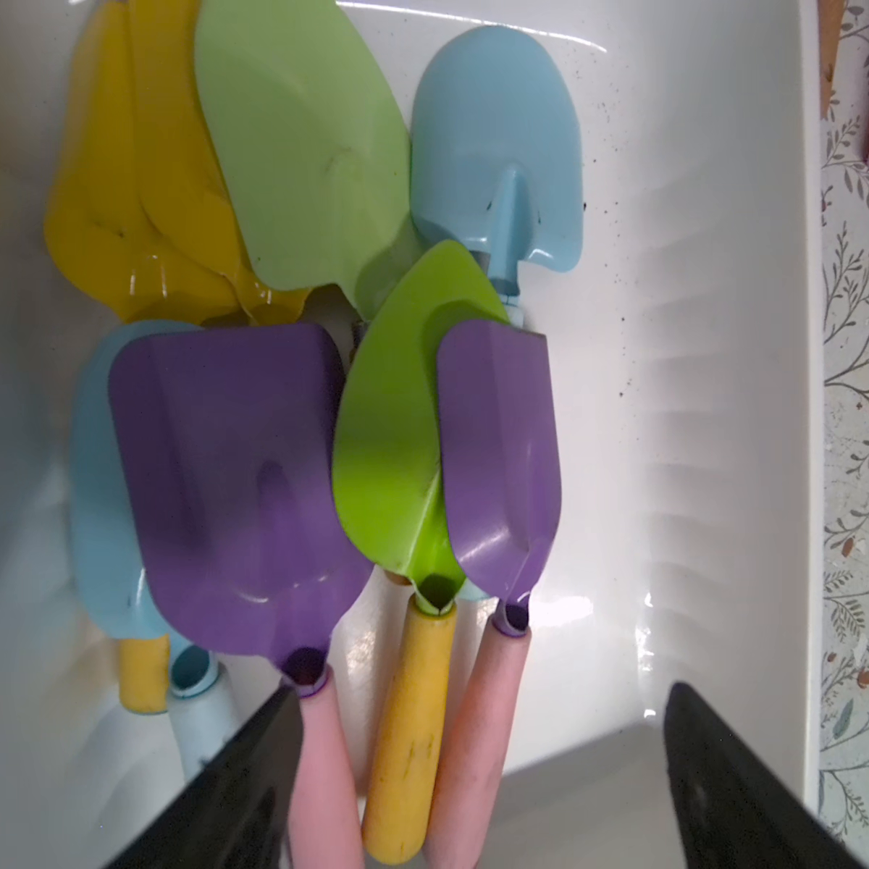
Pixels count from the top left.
Sweeping upward from the bottom border of the picture, would the purple shovel at (x=222, y=400) be reached after the pink handle at (x=478, y=737)?
A. yes B. no

A. yes

Rotate this image 180 degrees: would the purple shovel at (x=222, y=400) then appear lower than the yellow handle at (x=416, y=704)?
A. yes B. no

A. yes

If you cropped inward from the right edge of this photo, which would be cut off first, the yellow handle at (x=416, y=704) or the purple shovel at (x=222, y=400)?
A. the yellow handle B. the purple shovel

A. the yellow handle

Relative to the purple shovel at (x=222, y=400), is steering to the right a move away from or toward it?
A. toward B. away from

B. away from

